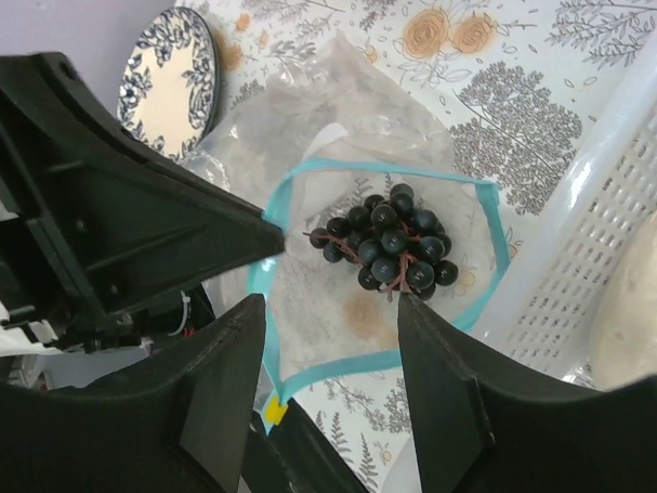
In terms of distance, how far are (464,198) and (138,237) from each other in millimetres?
230

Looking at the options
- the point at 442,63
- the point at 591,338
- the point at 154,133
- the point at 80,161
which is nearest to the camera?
the point at 80,161

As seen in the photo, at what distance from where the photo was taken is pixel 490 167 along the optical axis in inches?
12.00

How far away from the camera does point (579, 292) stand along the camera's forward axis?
0.745 ft

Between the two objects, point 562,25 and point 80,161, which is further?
point 562,25

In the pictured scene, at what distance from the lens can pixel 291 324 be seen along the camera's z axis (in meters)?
0.414

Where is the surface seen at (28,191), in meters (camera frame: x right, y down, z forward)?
(-0.104, -0.019, 0.148)

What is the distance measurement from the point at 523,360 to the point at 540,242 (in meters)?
0.074

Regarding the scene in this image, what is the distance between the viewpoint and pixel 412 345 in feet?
0.390

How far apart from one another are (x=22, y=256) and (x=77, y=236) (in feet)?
0.062

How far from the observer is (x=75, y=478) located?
0.157 feet

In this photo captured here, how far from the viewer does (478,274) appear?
0.307 meters

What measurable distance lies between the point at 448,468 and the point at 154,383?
0.190 feet

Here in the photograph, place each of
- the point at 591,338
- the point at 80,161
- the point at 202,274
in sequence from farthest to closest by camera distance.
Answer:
the point at 591,338
the point at 202,274
the point at 80,161

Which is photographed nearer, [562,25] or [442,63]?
[562,25]

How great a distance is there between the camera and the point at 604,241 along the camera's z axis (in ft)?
0.695

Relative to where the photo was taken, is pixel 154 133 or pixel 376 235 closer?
pixel 376 235

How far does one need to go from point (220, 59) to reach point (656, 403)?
0.542m

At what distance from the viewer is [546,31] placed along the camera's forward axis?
286 mm

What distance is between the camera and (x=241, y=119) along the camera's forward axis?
46.9 centimetres

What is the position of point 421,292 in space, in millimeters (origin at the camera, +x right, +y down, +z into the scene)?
(62, 30, 284)

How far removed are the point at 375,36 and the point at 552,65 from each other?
0.502ft

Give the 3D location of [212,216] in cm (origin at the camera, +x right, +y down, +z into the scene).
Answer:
(-4.9, -1.3, 17.9)
